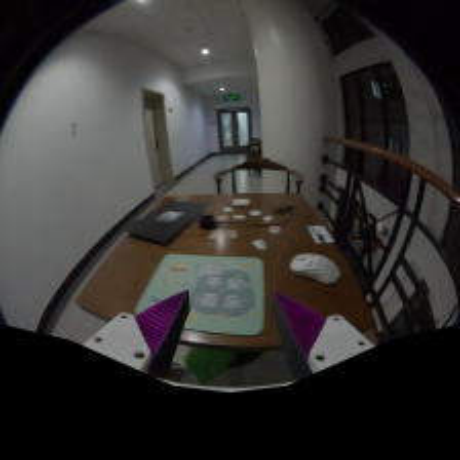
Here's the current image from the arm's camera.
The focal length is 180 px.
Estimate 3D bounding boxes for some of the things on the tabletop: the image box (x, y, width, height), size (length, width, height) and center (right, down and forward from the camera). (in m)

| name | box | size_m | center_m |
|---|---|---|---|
| white computer mouse | [290, 253, 51, 30] | [0.126, 0.053, 0.038] | [0.197, 0.092, 0.373] |

